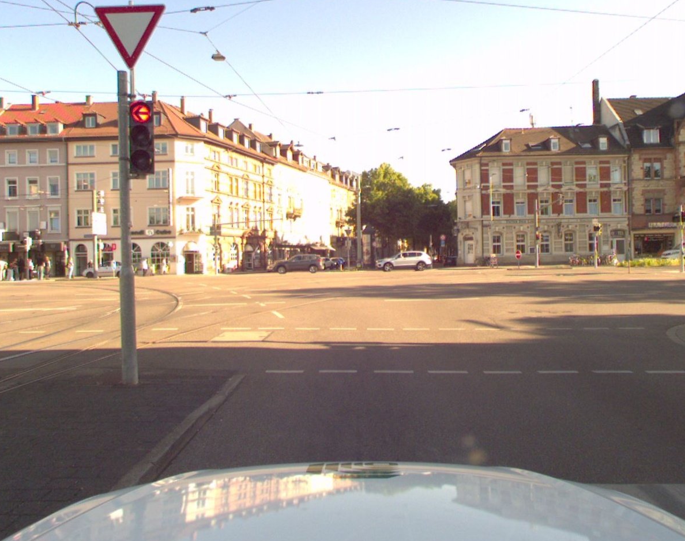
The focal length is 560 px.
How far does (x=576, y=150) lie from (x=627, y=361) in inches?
2167

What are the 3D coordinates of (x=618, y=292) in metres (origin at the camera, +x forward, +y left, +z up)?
(18.17, -8.98, -0.69)

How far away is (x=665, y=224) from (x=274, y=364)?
5774cm

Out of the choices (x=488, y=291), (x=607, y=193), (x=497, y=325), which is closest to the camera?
(x=497, y=325)

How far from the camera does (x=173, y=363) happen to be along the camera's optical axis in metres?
7.51

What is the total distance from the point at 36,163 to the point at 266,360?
60.4 m

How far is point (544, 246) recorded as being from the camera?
58.0 m

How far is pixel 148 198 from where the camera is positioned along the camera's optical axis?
5797 cm

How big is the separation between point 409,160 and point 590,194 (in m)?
40.3

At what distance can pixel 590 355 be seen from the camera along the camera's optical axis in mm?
7962

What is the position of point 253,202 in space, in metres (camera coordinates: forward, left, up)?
(70.99, 11.28, 8.64)

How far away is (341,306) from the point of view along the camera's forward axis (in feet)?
49.6

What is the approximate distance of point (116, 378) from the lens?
21.5ft

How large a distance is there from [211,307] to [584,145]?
57.5 meters

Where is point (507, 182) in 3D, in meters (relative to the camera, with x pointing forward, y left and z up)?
(57.03, -17.03, 9.01)

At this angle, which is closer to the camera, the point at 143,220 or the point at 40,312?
the point at 40,312

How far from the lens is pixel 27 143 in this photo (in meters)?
58.1

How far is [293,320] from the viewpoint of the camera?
477 inches

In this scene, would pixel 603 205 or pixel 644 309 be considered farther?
pixel 603 205

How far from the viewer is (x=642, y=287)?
20.0 metres

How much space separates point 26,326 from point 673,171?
6131 cm

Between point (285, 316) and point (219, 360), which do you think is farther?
point (285, 316)

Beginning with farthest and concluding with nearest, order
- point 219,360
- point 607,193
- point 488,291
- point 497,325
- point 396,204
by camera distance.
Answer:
1. point 396,204
2. point 607,193
3. point 488,291
4. point 497,325
5. point 219,360
